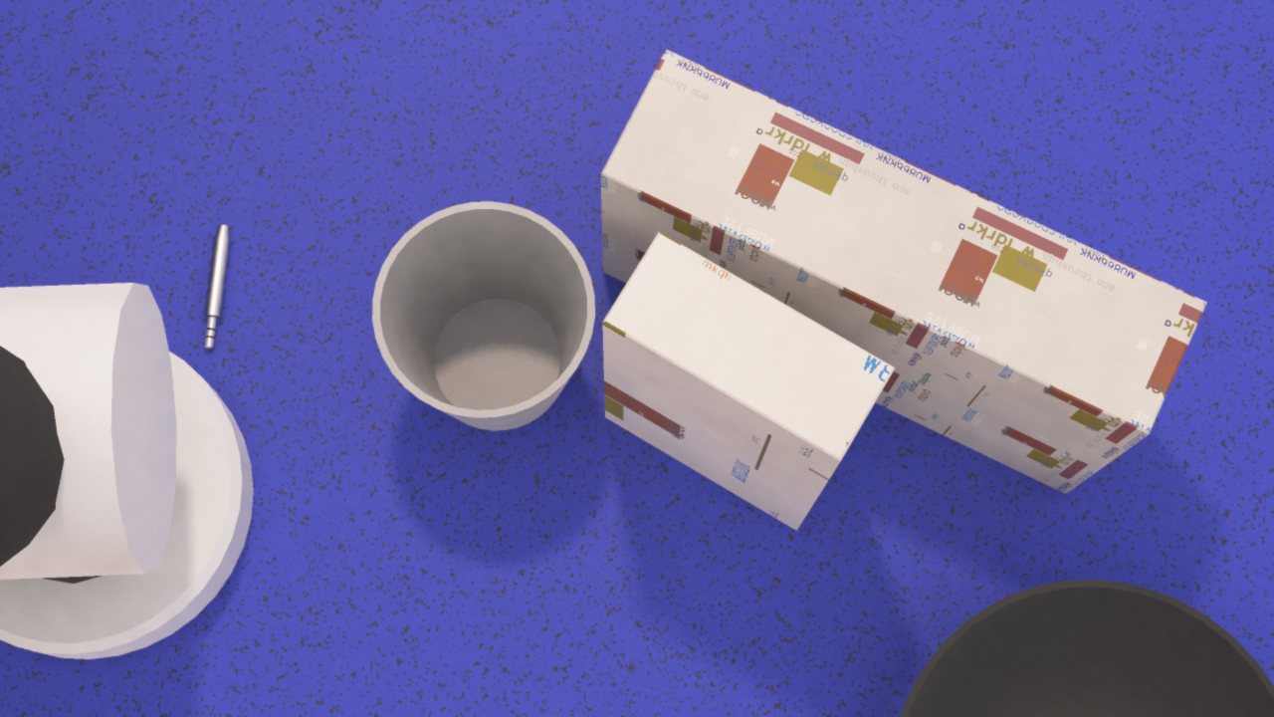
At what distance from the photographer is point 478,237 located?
2.720 feet

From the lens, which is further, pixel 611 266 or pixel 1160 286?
pixel 611 266

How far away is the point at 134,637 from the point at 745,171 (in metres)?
0.314

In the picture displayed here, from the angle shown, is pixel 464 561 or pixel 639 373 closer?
pixel 639 373

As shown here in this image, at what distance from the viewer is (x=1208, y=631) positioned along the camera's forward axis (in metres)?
0.826

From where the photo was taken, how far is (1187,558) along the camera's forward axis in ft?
2.865

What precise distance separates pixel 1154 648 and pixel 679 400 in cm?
23.8

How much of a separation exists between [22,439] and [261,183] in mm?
292

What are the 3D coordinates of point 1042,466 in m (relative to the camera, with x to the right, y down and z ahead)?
(0.170, 0.045, 0.854)

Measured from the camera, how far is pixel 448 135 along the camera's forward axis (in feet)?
2.990

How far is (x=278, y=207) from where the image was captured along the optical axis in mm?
903

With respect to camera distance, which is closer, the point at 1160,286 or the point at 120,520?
the point at 120,520

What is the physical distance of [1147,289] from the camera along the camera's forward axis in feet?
2.470

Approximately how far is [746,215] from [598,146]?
6.66 inches

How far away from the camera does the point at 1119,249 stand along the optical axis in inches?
35.55

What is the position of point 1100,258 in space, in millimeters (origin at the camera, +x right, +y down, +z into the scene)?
(172, -37, 755)

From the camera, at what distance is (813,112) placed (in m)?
0.916

